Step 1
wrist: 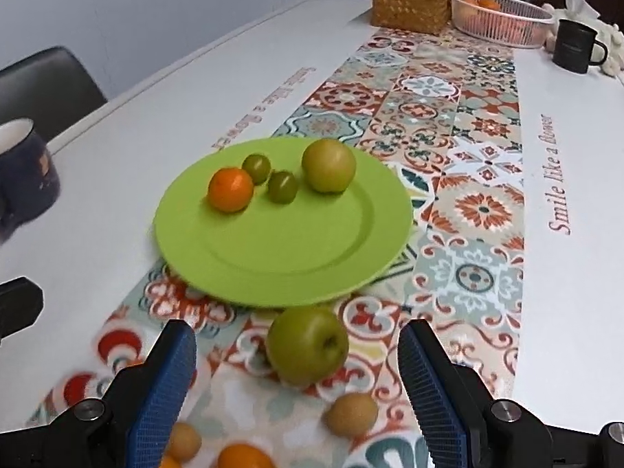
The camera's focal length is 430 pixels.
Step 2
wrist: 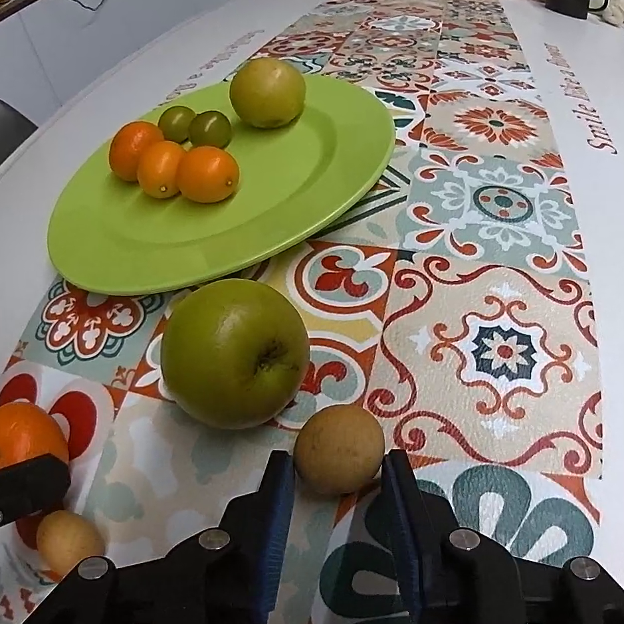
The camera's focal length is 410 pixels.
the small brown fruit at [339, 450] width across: 27 mm
